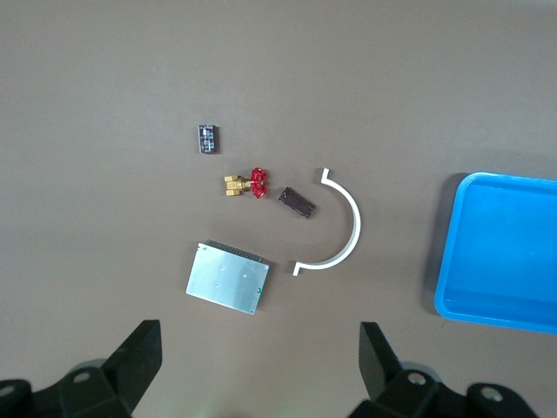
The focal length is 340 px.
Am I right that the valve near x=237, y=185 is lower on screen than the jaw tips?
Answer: No.
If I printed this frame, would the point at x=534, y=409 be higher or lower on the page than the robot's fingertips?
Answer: Lower.
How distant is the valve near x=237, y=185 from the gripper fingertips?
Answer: 44.0 centimetres.
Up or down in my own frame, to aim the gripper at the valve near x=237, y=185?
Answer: Up.
